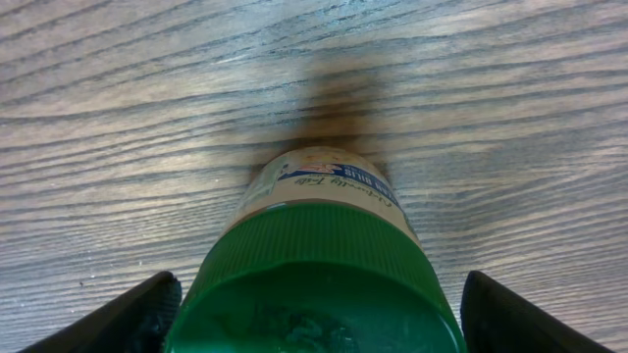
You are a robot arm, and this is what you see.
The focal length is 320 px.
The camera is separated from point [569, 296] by sixteen centimetres.
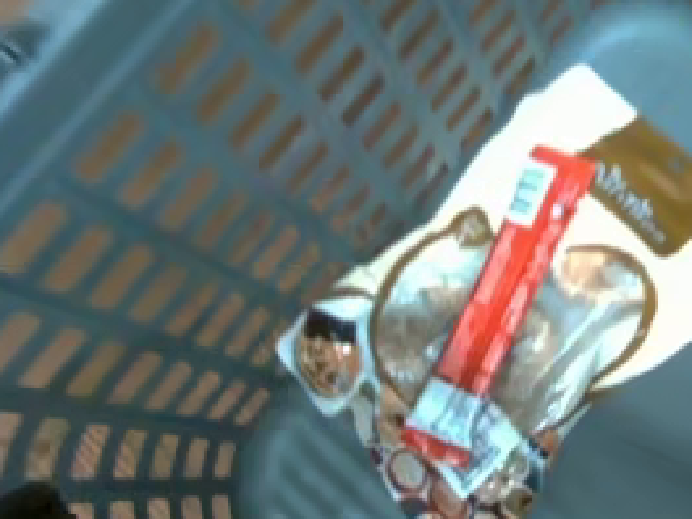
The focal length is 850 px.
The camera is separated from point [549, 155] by forty-one centimetres.
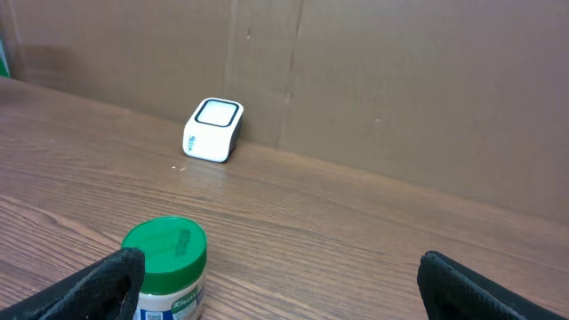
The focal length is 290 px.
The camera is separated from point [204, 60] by sixty-four centimetres.
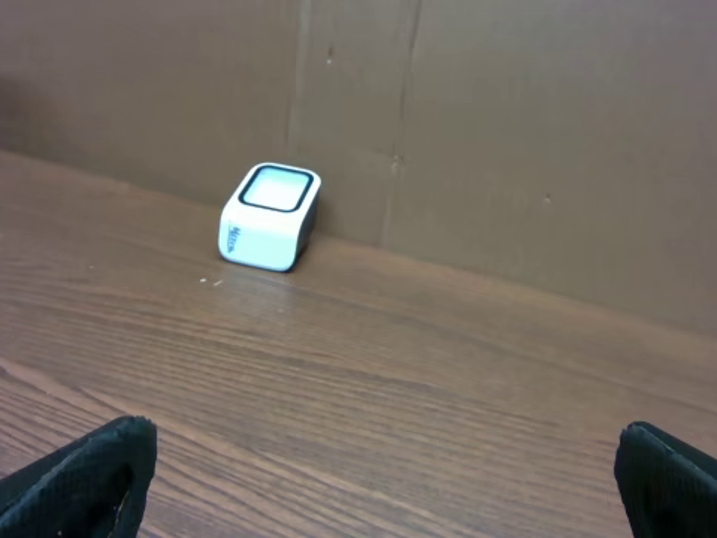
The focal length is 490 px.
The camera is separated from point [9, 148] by eighty-two centimetres.
